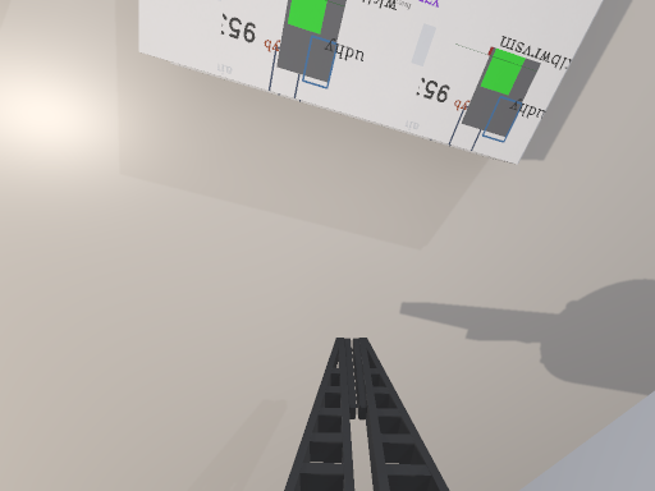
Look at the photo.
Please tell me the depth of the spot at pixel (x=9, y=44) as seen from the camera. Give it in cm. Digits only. 9.7
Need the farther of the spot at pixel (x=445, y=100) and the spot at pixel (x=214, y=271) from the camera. spot at pixel (x=214, y=271)
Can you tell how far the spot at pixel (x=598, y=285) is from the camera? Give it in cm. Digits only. 13.5
